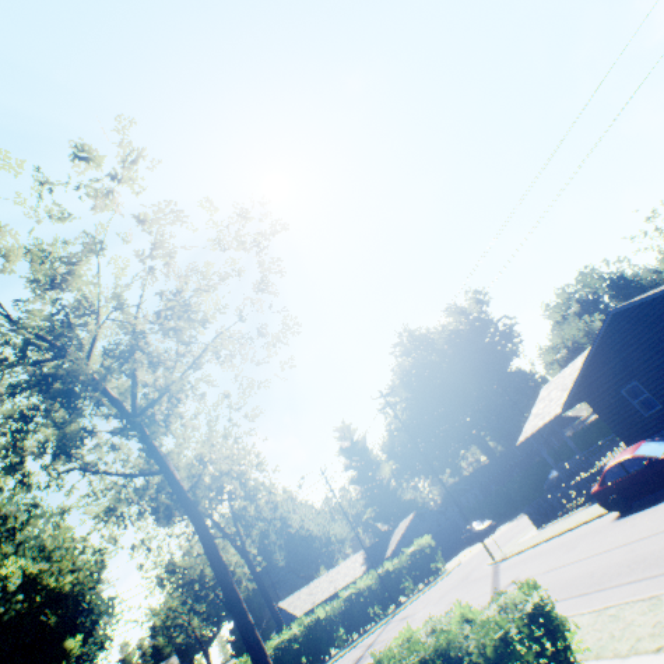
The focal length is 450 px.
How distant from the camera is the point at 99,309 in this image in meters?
18.0

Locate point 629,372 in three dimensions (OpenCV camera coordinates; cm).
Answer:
(1499, 200, 2269)

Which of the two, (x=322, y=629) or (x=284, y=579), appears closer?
(x=322, y=629)

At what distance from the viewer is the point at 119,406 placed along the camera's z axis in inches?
745

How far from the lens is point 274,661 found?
32.4 metres

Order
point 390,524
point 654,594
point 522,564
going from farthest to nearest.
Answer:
point 390,524 → point 522,564 → point 654,594

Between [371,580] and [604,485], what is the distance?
26.3 meters

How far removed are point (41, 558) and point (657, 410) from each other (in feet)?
221

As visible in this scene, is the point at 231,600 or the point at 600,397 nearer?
the point at 231,600

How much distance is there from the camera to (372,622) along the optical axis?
1492 inches

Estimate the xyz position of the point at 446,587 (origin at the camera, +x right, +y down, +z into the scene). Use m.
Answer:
(7.23, 16.06, 28.95)

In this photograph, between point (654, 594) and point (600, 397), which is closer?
point (654, 594)

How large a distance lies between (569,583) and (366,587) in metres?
27.8

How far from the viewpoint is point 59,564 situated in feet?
183

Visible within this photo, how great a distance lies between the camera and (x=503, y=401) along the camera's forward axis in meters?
76.3

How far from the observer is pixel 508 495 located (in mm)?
52265

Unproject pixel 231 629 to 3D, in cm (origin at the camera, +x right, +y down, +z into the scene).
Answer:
(-1703, 5030, 7801)

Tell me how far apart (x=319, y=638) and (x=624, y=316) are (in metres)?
30.3

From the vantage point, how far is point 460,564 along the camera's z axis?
36573 mm

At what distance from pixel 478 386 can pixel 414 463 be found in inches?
814

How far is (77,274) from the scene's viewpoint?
54.2 feet

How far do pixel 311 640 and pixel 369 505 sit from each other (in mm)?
38334

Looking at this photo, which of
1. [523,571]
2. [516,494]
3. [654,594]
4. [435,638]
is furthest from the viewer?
[516,494]
